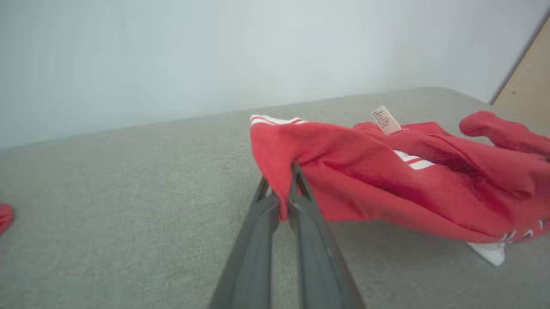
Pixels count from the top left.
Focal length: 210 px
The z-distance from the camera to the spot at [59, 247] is 145 mm.
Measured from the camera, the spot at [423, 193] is 129 mm away.
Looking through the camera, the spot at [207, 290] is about 134 mm away.
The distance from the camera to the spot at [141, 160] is 224 mm.
